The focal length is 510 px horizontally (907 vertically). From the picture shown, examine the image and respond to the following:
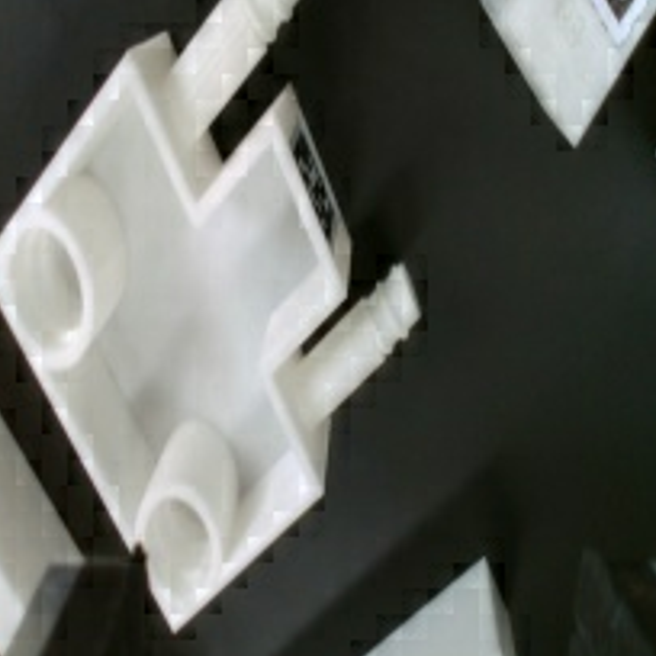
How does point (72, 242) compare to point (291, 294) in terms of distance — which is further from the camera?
point (291, 294)

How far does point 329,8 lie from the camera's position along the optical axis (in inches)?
6.62

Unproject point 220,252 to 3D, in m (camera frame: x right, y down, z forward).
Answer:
(-0.040, -0.016, 0.187)

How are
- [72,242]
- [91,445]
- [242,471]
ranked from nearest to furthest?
1. [72,242]
2. [91,445]
3. [242,471]

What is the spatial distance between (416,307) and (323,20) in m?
0.06

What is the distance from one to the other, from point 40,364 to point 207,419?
0.195ft

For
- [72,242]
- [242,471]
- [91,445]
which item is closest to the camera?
[72,242]

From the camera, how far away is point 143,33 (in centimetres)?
17.6

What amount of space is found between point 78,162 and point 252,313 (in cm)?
6.4

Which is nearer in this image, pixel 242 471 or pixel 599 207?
pixel 599 207

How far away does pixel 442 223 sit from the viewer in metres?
0.18

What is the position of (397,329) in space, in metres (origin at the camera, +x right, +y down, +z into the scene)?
(0.023, 0.000, 0.169)

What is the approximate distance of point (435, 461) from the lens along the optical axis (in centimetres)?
20.4

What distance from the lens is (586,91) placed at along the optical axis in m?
0.14

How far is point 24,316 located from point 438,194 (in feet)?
0.47

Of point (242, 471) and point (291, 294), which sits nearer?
point (291, 294)

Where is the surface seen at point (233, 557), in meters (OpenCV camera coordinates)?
(-0.035, 0.048, 0.188)

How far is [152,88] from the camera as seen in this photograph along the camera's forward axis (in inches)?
6.02

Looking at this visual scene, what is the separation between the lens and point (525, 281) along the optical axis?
7.22 inches

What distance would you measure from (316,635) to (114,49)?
159 millimetres

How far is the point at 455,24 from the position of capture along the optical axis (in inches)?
6.52

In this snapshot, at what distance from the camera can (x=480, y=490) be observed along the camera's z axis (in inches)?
8.08

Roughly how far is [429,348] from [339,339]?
0.04m
